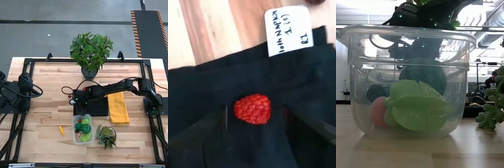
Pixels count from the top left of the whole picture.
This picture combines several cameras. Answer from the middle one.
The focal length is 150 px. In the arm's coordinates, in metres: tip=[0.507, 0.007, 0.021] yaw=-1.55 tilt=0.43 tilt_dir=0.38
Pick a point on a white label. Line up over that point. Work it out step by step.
White label: pixel (290, 28)
Where the gripper would land: (257, 110)
Gap right in the image ~ 0.025 m
Gap up in the image ~ 0.064 m
Image right, in the arm's axes = (cos(yaw), sin(yaw)) = (cos(-1.55), sin(-1.55)) = (0.021, -1.000)
Image up, in the arm's axes = (-sin(yaw), cos(yaw)) = (1.000, 0.021)
Move = gap right * image right + gap up * image up = 0.025 * (0.021, -1.000) + 0.064 * (1.000, 0.021) = (0.065, -0.024) m
New position = tip + move = (0.507, 0.007) + (0.065, -0.024) = (0.572, -0.017) m
Length of the move = sqrt(0.065**2 + (-0.024)**2) = 0.069 m
Lined up before the move (within 0.02 m)? 0.069 >= 0.02, so no
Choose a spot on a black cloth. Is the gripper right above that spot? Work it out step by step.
Black cloth: pixel (197, 88)
Where the gripper would land: (257, 110)
Gap right in the image ~ -0.043 m
Gap up in the image ~ 0.015 m
Image right, in the arm's axes = (cos(yaw), sin(yaw)) = (cos(-1.55), sin(-1.55)) = (0.021, -1.000)
Image up, in the arm's axes = (-sin(yaw), cos(yaw)) = (1.000, 0.021)
Move = gap right * image right + gap up * image up = -0.043 * (0.021, -1.000) + 0.015 * (1.000, 0.021) = (0.014, 0.043) m
New position = tip + move = (0.507, 0.007) + (0.014, 0.043) = (0.521, 0.050) m
Length of the move = sqrt(0.014**2 + 0.043**2) = 0.045 m
Lined up (within 0.02 m)? 0.045 >= 0.02, so no
